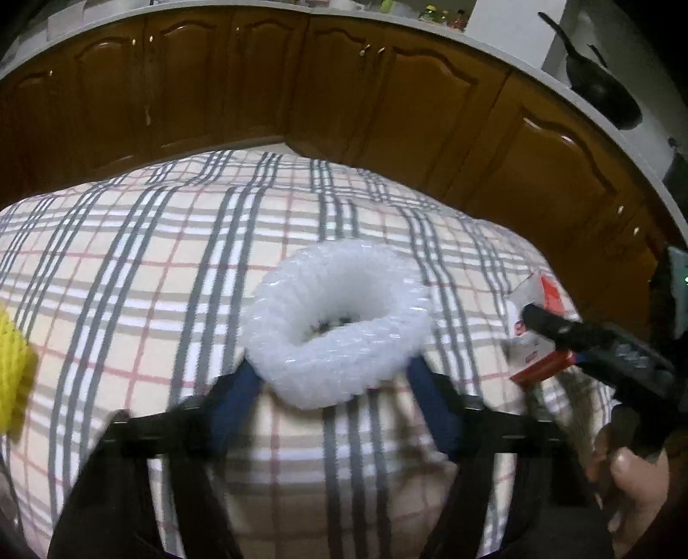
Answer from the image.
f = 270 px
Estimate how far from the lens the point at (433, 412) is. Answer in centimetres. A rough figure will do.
The camera is 8 centimetres from the point at (433, 412).
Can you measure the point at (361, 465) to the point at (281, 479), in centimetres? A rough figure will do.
Roughly 4 centimetres.
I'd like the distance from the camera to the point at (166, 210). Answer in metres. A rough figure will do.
Its depth is about 0.17 metres.
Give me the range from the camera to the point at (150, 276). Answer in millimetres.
About 140 millimetres from the camera.
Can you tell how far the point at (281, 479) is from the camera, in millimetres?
Looks like 96 millimetres.
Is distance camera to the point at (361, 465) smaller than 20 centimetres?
yes
